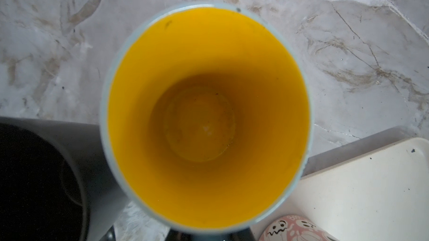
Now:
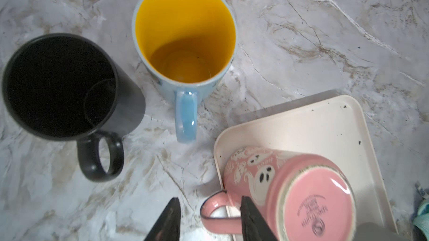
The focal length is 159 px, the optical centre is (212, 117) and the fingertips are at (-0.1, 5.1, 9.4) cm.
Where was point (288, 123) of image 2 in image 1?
[339, 178]
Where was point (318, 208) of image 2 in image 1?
out of view
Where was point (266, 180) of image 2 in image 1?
out of view
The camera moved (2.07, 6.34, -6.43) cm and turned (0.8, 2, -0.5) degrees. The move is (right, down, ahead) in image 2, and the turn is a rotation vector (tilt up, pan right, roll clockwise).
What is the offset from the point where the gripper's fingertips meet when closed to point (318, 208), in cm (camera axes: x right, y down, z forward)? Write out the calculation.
Same point in image 1: out of view, so can't triangulate
Estimated depth: about 13.1 cm
Right of the camera: about 8.8 cm
Down from the camera: about 7.1 cm
Offset = (right, down, depth) - fingertips = (8.8, 7.1, 13.1) - (-0.1, 5.1, 9.4) = (8.9, 2.0, 3.7) cm
Between the fingers? no
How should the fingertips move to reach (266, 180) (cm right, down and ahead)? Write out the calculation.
Same point in image 1: out of view, so can't triangulate
Estimated depth: about 13.6 cm
Right of the camera: about 4.6 cm
Down from the camera: about 5.1 cm
Offset = (right, down, depth) - fingertips = (4.6, 5.1, 13.6) - (-0.1, 5.1, 9.4) = (4.7, 0.0, 4.2) cm
Between the fingers? no
